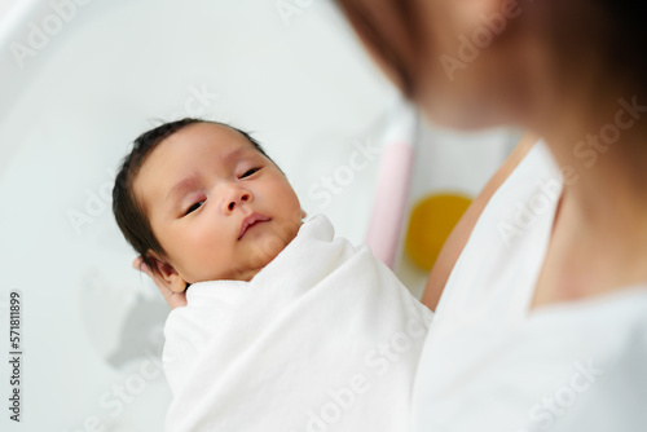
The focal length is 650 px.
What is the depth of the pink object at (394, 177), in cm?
80.6
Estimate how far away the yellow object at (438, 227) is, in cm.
85.8
